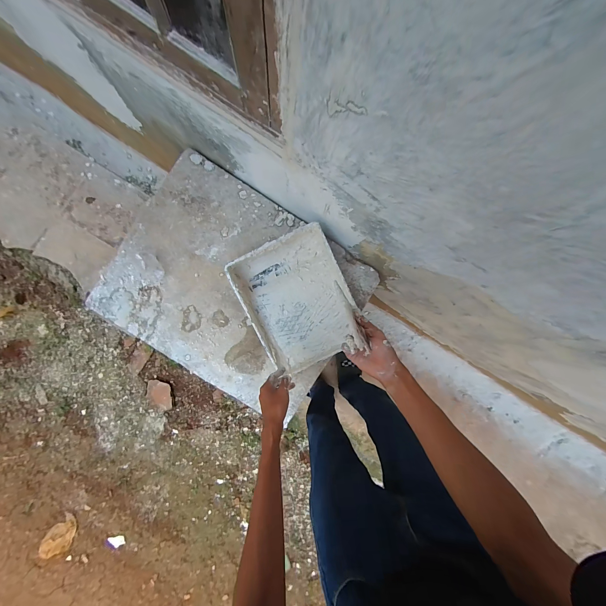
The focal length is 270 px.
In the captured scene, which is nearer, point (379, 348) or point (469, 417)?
point (379, 348)

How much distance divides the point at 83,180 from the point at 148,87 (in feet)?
3.07

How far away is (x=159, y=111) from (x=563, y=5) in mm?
816

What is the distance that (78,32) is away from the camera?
0.59 metres

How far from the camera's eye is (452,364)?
133.5 cm

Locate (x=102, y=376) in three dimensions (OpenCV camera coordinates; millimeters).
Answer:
(-1022, 373, 1371)

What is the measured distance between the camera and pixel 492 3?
20.1 cm

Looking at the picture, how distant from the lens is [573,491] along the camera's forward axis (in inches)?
55.89

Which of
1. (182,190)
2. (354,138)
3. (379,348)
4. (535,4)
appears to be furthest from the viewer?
(182,190)

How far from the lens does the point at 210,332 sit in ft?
2.58

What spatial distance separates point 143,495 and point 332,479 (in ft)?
4.46

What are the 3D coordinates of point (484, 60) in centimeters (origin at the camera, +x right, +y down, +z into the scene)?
(15.8, -21.1, 23.4)

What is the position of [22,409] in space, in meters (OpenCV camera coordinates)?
(-1.397, 0.528, 1.339)

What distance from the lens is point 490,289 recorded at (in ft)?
1.88

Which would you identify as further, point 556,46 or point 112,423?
point 112,423

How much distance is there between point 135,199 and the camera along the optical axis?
127.0 cm

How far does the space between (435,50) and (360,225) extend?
404mm

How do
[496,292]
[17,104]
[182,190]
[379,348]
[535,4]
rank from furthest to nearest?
[17,104] > [182,190] > [496,292] > [379,348] > [535,4]

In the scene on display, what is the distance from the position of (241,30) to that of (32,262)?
1513 millimetres

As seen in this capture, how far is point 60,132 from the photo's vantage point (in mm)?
1266

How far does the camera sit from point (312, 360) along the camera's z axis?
766mm

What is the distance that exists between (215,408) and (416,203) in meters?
1.36
